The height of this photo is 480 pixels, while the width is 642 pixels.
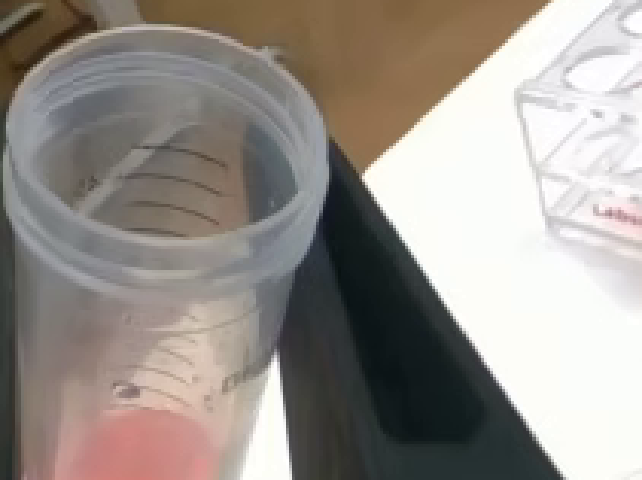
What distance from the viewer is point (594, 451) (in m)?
0.36

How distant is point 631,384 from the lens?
0.38m

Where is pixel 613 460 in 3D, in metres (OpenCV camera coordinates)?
(0.091, 0.071, 0.360)

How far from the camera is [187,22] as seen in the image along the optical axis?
2.30m

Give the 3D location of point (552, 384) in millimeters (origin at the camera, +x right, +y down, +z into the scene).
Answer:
(78, 51, 388)

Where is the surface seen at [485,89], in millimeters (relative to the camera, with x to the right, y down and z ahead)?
(79, -77, 533)

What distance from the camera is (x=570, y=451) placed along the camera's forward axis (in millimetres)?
367

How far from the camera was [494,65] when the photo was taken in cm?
54.7

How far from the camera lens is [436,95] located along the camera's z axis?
1800 millimetres

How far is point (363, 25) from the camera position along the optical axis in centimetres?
205.9

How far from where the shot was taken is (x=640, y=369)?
38.5 centimetres

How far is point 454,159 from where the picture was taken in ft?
1.63
